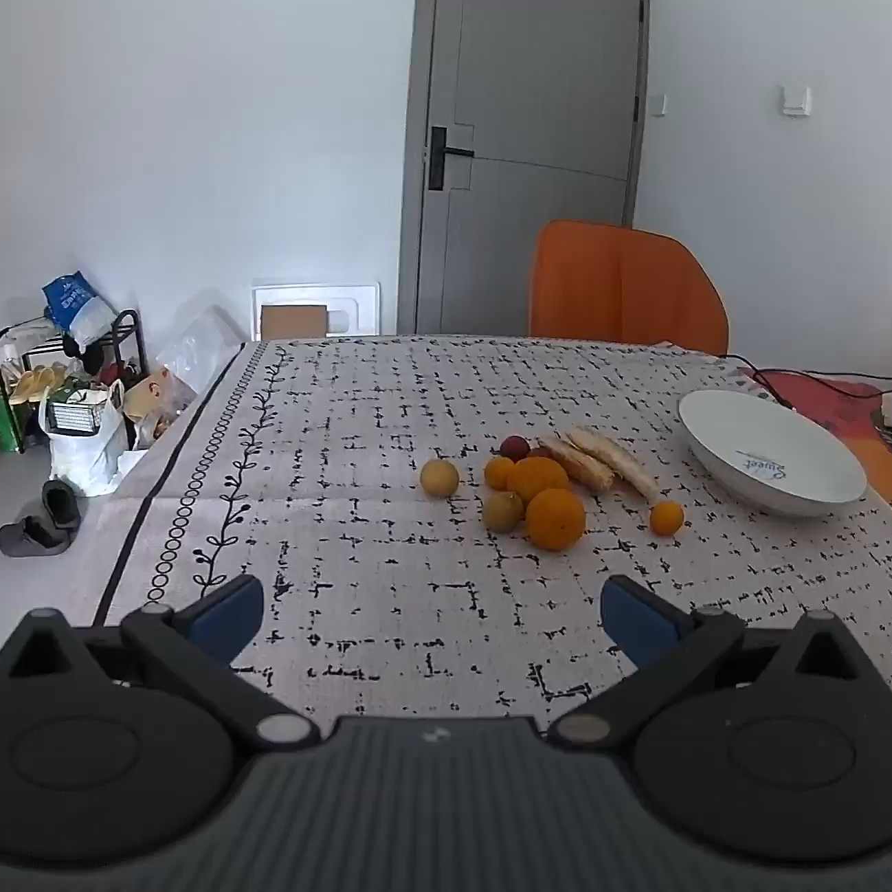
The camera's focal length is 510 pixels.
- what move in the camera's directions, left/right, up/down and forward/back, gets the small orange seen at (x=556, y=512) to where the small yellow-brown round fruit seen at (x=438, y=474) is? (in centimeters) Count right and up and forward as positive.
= [-7.3, +2.2, +4.7]
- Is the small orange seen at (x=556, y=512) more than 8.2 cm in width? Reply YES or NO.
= NO
